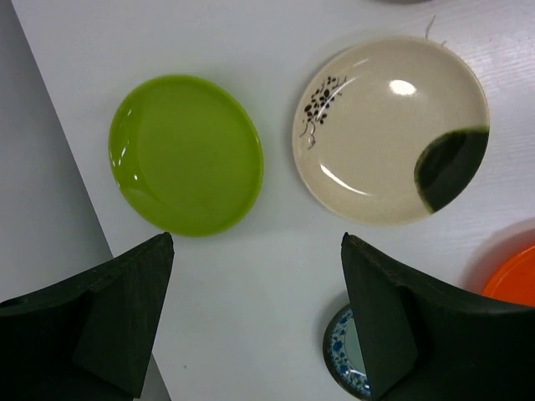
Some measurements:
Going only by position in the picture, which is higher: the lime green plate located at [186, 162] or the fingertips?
The lime green plate located at [186, 162]
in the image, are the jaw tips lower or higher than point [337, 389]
Higher
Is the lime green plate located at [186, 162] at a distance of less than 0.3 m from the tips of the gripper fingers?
Yes
